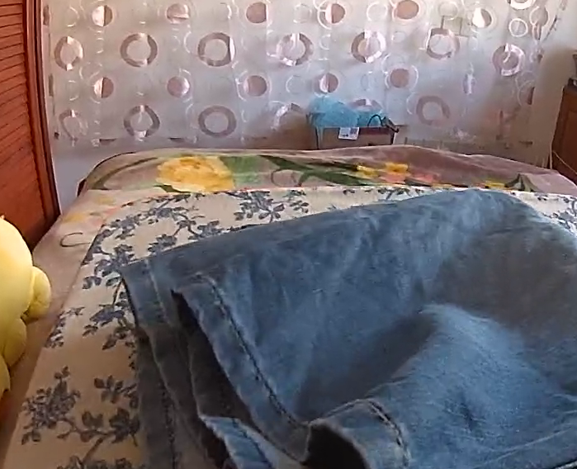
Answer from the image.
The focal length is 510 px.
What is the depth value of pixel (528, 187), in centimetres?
Maybe 141.2 centimetres.
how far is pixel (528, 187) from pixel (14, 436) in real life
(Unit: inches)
The distance is about 58.2 inches.
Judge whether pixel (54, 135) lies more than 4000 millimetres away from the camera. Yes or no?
No
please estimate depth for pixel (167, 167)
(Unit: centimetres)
Approximately 137.8 centimetres.
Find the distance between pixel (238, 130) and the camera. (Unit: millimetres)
About 2201 millimetres from the camera.
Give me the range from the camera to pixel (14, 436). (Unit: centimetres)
About 24.4 centimetres.
